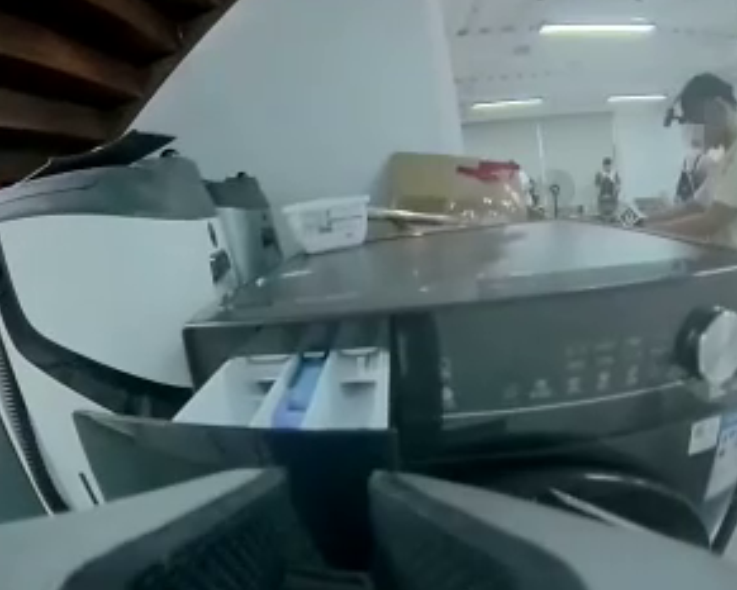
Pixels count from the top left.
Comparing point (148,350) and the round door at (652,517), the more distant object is point (148,350).
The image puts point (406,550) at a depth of 8 cm.
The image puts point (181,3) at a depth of 123 cm.
